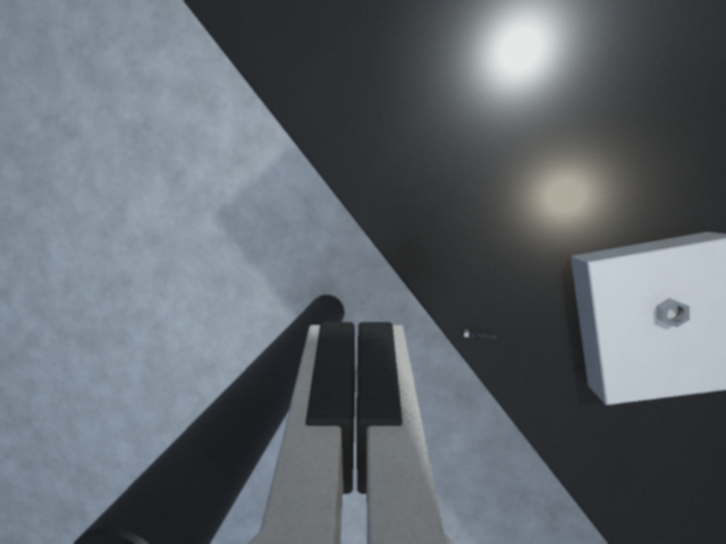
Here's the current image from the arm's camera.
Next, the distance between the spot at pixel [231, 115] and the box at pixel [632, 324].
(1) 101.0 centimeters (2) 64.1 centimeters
1
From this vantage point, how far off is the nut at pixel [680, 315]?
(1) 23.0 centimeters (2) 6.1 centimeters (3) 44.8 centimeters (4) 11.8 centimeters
1
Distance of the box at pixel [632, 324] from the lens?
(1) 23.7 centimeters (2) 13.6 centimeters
1
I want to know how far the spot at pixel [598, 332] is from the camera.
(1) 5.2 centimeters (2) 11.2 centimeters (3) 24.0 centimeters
3
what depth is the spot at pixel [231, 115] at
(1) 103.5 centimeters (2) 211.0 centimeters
1
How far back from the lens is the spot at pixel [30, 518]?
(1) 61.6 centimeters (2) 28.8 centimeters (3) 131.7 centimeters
3
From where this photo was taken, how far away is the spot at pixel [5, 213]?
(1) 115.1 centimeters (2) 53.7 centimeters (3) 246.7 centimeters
1
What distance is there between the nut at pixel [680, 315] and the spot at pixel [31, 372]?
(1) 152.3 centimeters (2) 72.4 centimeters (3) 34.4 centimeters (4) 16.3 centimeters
1
